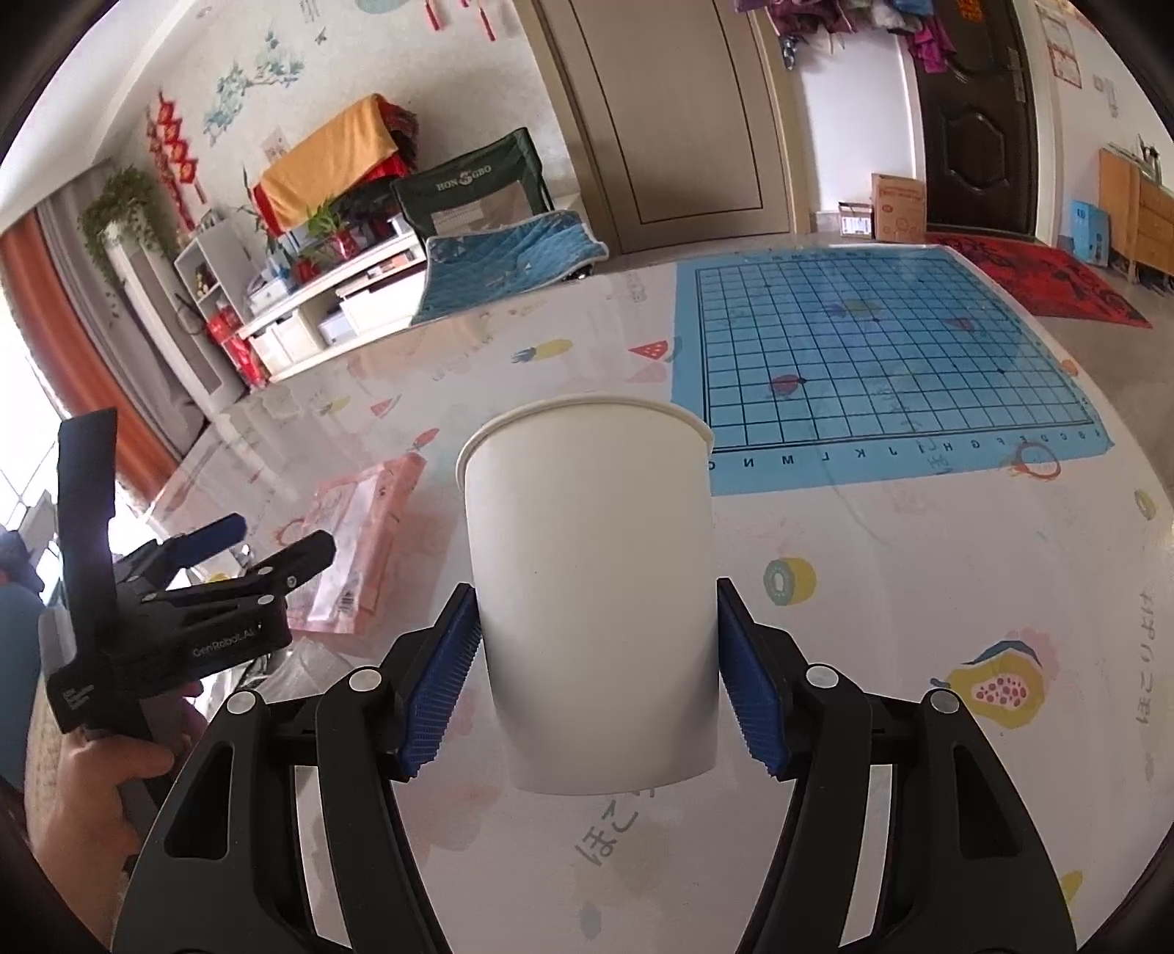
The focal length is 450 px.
What's the actual width across the white paper cup (cm)? Tell me briefly.
About 5.5 cm, judging by the image.
what is distance between the white paper cup at (x=588, y=511) and the pink box at (x=360, y=508)
I need it in cm. Tell me briefly.
Just about 24.6 cm.
Is it the white paper cup or the pink box that's closer to the camera? Tell me briefly.
That would be the white paper cup.
